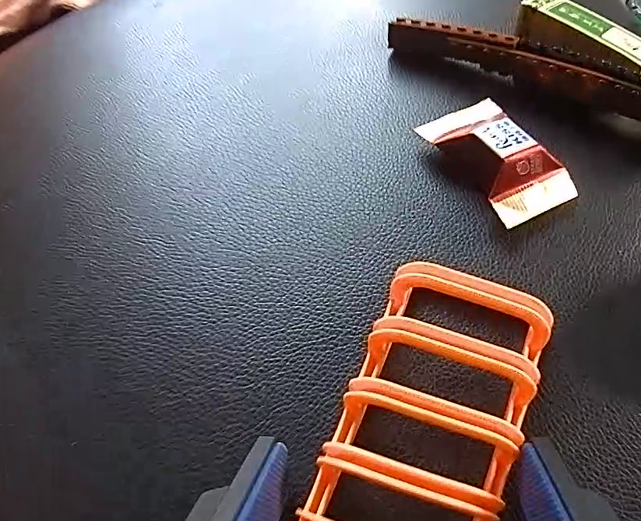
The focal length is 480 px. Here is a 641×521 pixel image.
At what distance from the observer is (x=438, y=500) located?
104mm

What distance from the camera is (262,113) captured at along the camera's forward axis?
0.209 meters

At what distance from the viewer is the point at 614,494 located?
0.362 ft

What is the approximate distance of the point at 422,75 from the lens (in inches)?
8.49

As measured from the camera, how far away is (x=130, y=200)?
190 millimetres

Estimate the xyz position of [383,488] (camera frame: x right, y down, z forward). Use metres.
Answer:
(0.016, 0.064, 0.122)

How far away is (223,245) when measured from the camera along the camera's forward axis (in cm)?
17.2

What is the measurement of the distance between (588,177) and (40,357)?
0.752 ft

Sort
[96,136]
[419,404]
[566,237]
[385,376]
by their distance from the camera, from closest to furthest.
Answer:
[419,404] → [385,376] → [566,237] → [96,136]

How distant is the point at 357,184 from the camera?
0.181m

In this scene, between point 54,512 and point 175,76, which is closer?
point 54,512

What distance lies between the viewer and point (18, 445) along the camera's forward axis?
0.457 ft

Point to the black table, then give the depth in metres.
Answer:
(140, 180), 0.196 metres

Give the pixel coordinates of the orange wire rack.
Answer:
(413,491)

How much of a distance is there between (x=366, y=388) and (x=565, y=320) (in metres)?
0.073

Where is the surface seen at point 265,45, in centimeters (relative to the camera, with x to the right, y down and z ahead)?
(-3.3, -11.6, 24.1)

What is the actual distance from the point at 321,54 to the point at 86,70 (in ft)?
0.484

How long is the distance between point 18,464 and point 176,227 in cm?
10.7

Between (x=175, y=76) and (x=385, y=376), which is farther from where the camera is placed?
(x=175, y=76)
